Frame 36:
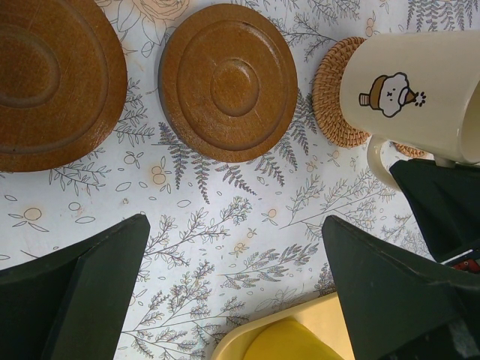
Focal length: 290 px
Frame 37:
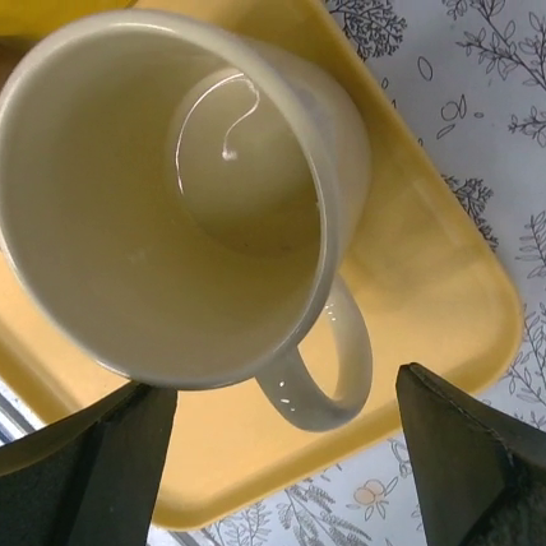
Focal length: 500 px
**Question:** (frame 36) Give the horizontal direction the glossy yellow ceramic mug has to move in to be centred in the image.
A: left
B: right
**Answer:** A

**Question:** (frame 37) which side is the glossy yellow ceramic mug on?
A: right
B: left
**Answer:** B

